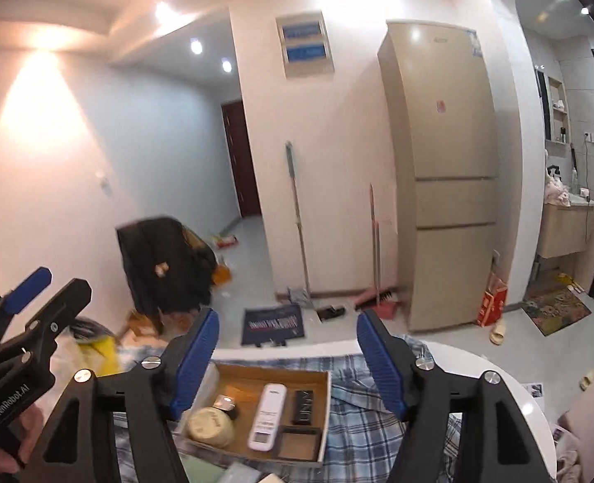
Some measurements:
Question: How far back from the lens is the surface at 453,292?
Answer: 128.6 centimeters

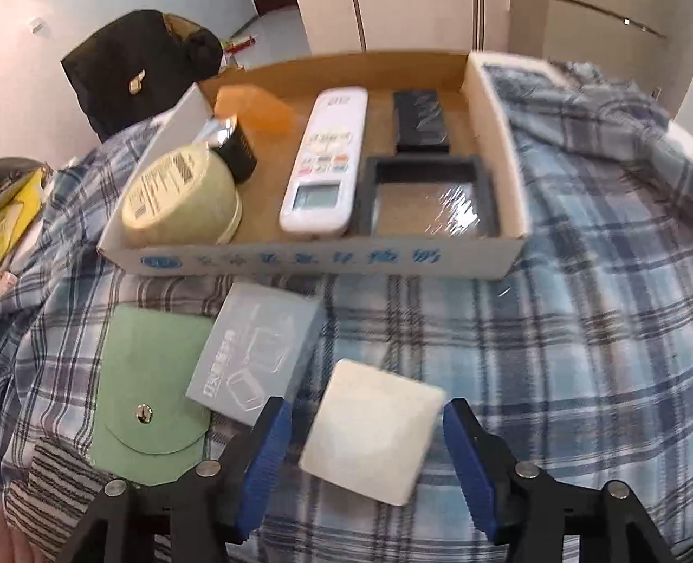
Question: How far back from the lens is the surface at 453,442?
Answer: 9.4 centimeters

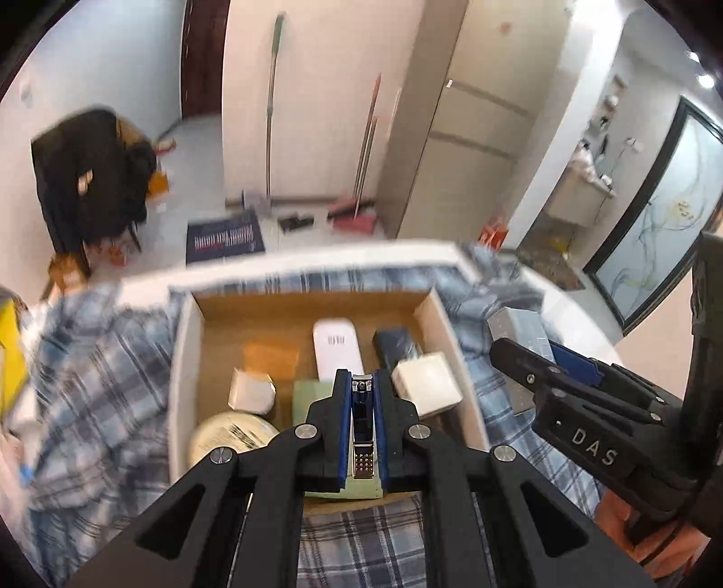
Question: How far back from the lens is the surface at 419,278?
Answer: 35.1 centimeters

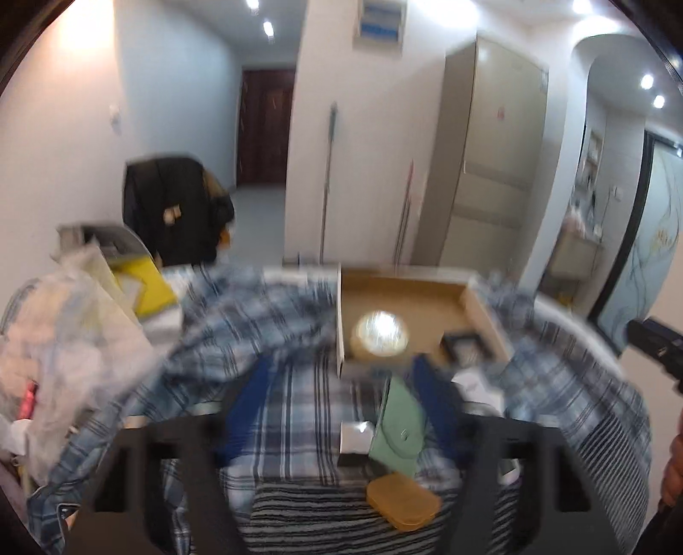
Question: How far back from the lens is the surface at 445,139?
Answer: 132.1 centimeters

